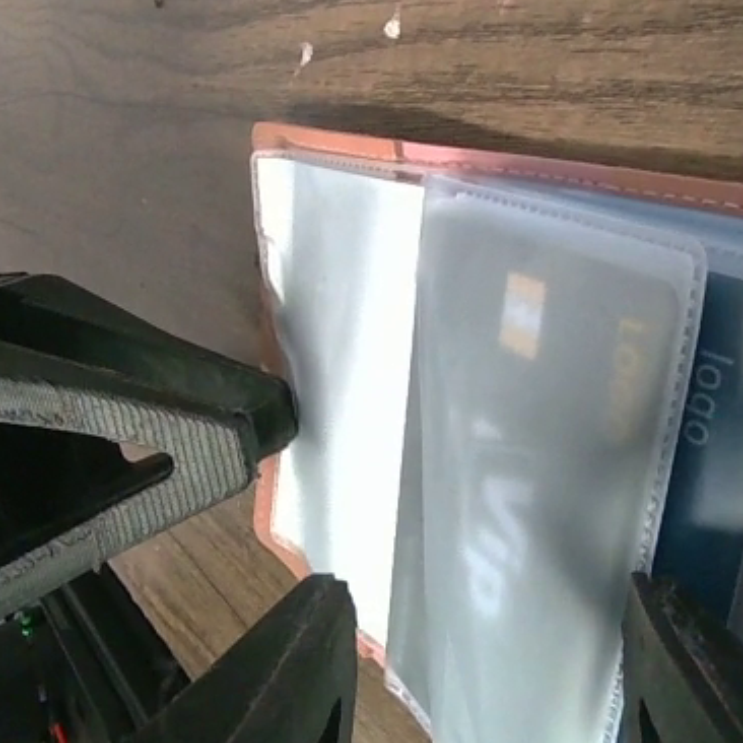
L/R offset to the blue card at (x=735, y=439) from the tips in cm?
Just about 2.7 centimetres right.
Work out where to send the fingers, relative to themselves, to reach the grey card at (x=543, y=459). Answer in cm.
Looks like 0.7 centimetres right, 1.1 centimetres up and 1.9 centimetres forward.
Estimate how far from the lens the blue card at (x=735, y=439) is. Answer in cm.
I'd estimate 8.8 centimetres.
